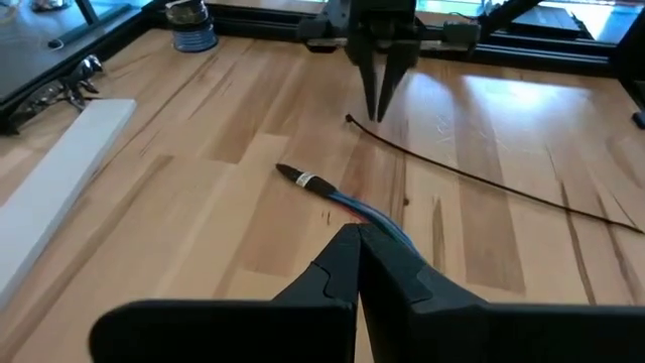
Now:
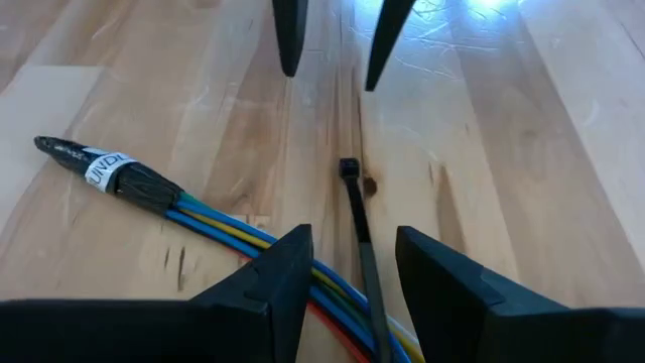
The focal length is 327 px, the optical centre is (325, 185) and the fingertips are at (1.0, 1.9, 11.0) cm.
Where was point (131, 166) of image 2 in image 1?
[315, 178]
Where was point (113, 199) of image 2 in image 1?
[302, 190]
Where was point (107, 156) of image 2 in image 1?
[305, 173]
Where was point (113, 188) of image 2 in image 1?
[306, 185]
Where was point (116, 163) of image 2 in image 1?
[309, 176]
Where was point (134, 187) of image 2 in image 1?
[315, 186]
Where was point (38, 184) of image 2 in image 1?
[269, 181]
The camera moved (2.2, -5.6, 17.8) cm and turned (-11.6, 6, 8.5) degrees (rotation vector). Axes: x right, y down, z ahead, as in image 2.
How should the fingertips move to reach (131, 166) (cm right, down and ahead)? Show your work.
Same point in image 1: (315, 178)
Lens distortion: small
Corrected for the turn = (315, 178) rotated by (11.6, -6, -8.5) degrees = (274, 115)
Shift in x = 274 − 131 = 143 px
Pixels from centre = 274 − 325 = -51 px
Depth = (focal length × move right − pixels from centre × move ahead) / shift = (327 × 2.2 − (-51) × 17.8) / 143 = (719.4 − (-907.8)) / 143 = 1627.2 / 143 = 11.4 cm
Right of the camera = (x − centre x) × depth / focal length = (131 − 325) × 11.4 / 327 = -6.8 cm
Down from the camera = (y − centre y) × depth / focal length = (166 − 185) × 11.4 / 327 = -0.7 cm
Offset = (right, down, depth) − fingertips = (-6.8, -0.7, 11.4) − (1.0, 1.9, 11.0) = (-7.8, -2.6, 0.4) cm
Between the fingers? no
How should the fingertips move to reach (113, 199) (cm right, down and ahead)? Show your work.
Same point in image 1: (302, 190)
Lens distortion: small
Corrected for the turn = (302, 190) rotated by (11.6, -6, -8.5) degrees = (263, 129)
Shift in x = 263 − 113 = 150 px
Pixels from centre = 263 − 325 = -62 px
Depth = (focal length × move right − pixels from centre × move ahead) / shift = (327 × 2.2 − (-62) × 17.8) / 150 = (719.4 − (-1103.6)) / 150 = 1823 / 150 = 12.2 cm
Right of the camera = (x − centre x) × depth / focal length = (113 − 325) × 12.2 / 327 = -7.9 cm
Down from the camera = (y − centre y) × depth / focal length = (199 − 185) × 12.2 / 327 = 0.5 cm
Offset = (right, down, depth) − fingertips = (-7.9, 0.5, 12.2) − (1.0, 1.9, 11.0) = (-8.9, -1.4, 1.2) cm
Between the fingers? no
